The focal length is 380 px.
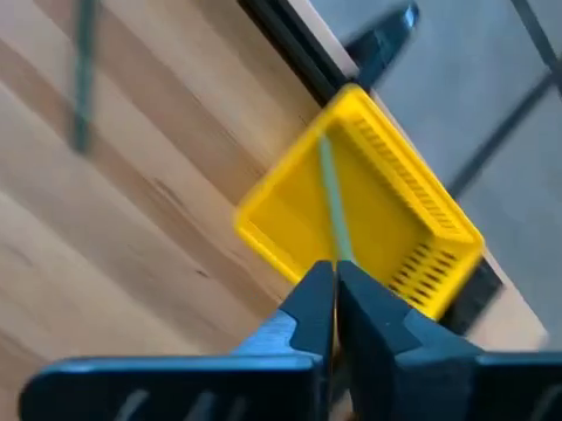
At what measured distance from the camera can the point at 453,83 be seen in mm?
1238

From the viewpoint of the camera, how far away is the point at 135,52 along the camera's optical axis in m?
0.240

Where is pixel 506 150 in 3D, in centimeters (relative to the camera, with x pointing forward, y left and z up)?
(131.5, -80.9, 21.6)

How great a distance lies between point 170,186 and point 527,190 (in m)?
1.494

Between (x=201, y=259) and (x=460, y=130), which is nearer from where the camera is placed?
(x=201, y=259)

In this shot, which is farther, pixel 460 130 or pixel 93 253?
pixel 460 130

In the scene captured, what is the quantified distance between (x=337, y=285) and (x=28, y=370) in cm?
23.1

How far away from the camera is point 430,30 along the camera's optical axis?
1198 mm

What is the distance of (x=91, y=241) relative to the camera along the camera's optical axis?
240mm

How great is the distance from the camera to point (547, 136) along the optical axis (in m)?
1.388

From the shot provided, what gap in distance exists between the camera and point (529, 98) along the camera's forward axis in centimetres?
136.3

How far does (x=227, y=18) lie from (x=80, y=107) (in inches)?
4.35

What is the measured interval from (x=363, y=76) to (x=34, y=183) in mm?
218

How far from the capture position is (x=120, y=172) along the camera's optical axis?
0.795 feet

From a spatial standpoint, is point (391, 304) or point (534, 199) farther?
point (534, 199)

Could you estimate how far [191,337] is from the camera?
0.265m

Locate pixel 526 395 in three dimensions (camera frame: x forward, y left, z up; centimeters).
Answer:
(3.5, -2.3, -1.8)

